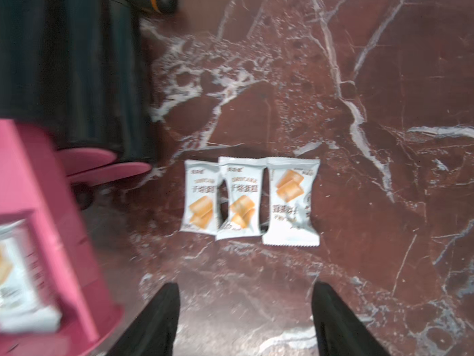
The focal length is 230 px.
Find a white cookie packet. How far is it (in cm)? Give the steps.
Position in the image: (201, 217)
Edge pixels: (185, 196), (217, 198)
Apparent span = sqrt((217 - 185)**2 + (198 - 196)**2) = 32 px
Physical span ~ 3.7 cm
Depth = focal length * physical span / apparent span = 230 * 3.7 / 32 = 26.6 cm
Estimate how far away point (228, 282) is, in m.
0.25
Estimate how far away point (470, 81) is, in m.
0.24
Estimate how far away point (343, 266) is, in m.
0.23
